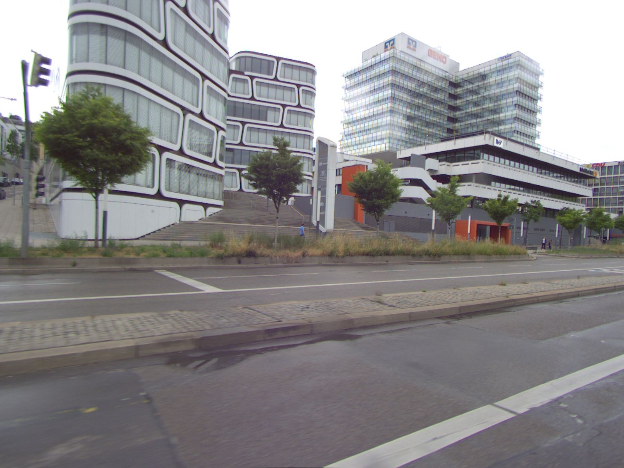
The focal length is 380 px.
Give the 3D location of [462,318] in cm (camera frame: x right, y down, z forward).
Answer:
(294, 159, 761)

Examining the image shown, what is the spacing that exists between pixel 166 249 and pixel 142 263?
5.15ft

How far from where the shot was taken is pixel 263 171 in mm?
20160

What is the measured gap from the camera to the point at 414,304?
7.88m

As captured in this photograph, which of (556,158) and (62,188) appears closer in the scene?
(62,188)

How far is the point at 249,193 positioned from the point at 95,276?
45.5 m

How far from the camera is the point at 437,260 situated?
26157 millimetres

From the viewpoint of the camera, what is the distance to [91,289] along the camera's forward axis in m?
9.42

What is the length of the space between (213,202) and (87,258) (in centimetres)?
2099

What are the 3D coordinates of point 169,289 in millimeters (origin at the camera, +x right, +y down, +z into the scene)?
(-3706, 1386, 9809)

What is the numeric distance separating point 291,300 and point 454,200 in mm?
25403

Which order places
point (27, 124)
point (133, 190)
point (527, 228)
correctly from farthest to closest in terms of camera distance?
1. point (527, 228)
2. point (133, 190)
3. point (27, 124)

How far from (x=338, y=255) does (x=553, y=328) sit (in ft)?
49.4

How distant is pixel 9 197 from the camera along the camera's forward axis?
48983 millimetres

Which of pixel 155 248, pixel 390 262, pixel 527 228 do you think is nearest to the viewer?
pixel 155 248

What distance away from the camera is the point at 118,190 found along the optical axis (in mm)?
24482

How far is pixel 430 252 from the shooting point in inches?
1043

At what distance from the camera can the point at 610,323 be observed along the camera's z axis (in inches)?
295

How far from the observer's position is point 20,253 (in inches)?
532

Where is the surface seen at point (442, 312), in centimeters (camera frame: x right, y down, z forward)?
(261, 152, 781)

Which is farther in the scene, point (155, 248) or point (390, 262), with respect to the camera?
point (390, 262)

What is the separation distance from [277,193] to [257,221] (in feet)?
53.0

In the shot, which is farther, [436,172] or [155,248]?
[436,172]
